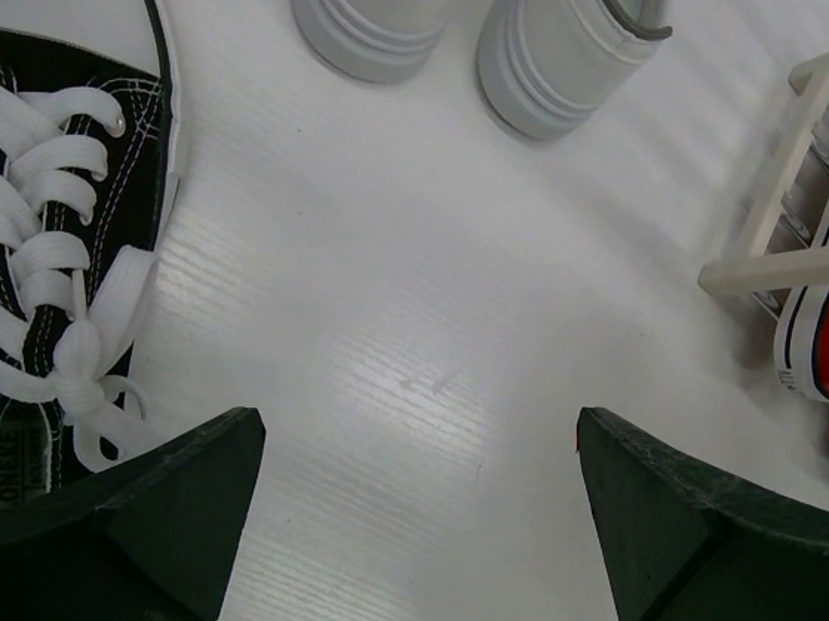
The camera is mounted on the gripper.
Hit the black sneaker at (73,140) from its left side, as seen in the image: would it move toward the picture's middle?

yes

If the camera pans steadily, which direction, left or right, keeps the black sneaker at (73,140) in view the longest?

left

